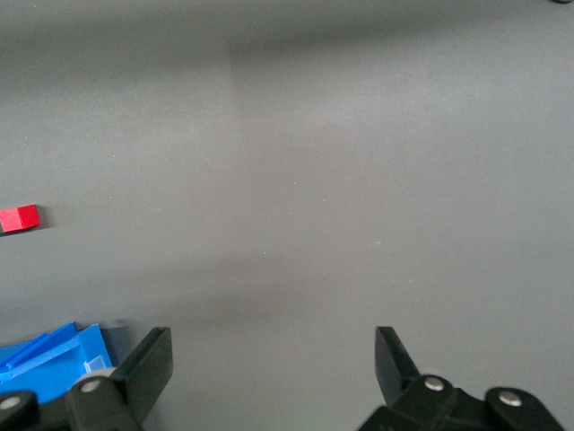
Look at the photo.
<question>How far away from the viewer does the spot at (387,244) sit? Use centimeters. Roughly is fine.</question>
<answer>Approx. 58 cm.</answer>
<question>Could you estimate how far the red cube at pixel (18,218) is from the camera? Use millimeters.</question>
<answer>Approx. 559 mm.</answer>
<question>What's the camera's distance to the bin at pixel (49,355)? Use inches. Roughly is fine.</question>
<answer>Approx. 21 in.</answer>
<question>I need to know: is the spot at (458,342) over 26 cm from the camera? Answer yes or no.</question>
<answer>Yes.</answer>
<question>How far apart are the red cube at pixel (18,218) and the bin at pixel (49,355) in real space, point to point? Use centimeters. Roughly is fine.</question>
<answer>Approx. 22 cm.</answer>
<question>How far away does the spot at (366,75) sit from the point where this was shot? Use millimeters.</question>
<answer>Approx. 527 mm.</answer>
